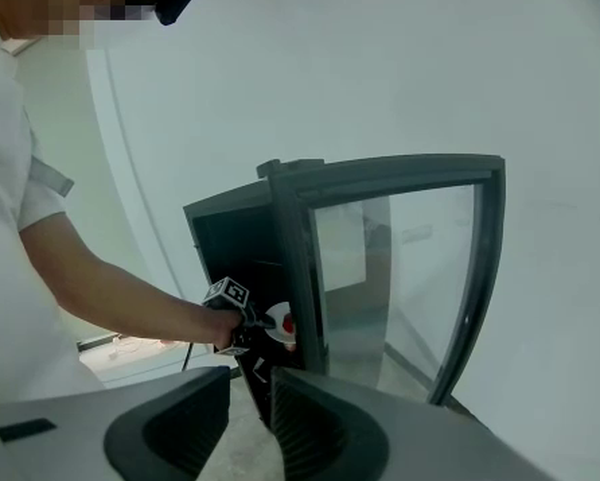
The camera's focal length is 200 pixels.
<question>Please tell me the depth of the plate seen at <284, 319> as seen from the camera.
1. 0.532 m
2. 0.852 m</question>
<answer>1</answer>
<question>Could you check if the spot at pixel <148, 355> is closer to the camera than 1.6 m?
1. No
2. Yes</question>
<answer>2</answer>
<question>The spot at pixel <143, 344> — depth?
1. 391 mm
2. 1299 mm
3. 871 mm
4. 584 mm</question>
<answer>3</answer>
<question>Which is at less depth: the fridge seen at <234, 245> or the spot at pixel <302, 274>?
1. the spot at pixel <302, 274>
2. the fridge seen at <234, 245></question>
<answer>1</answer>
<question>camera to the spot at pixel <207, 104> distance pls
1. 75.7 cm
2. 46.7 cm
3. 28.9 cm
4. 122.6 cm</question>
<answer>1</answer>
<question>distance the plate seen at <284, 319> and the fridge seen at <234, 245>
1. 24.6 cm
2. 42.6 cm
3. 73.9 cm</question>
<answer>1</answer>
